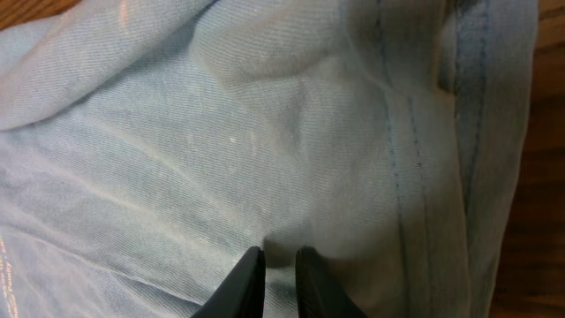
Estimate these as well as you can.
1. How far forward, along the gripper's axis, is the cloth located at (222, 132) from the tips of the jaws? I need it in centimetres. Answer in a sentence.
Along where the gripper points, the separation between its tips and the cloth located at (222, 132) is 2.1 cm.
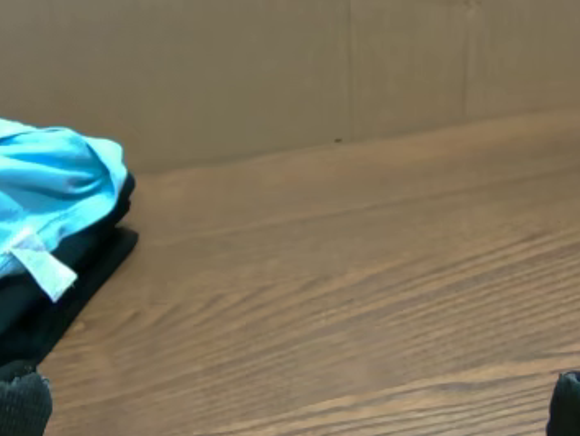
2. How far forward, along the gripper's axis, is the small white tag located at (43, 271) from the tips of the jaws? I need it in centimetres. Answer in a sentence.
Along where the gripper points, the separation between its tips and the small white tag located at (43, 271) is 22.3 cm.
